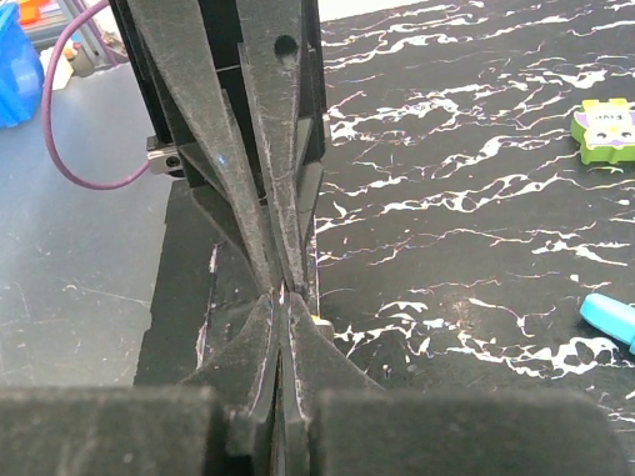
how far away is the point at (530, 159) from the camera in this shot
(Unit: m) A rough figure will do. Around 0.46 metres.
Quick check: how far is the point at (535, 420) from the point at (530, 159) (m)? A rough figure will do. Around 0.48 metres.
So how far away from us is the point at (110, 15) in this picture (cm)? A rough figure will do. Around 73 centimetres.
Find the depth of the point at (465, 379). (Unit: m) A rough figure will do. Around 0.34 metres.
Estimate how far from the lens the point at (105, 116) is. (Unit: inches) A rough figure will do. Around 26 inches.
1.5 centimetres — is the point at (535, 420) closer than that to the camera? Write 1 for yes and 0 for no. 0
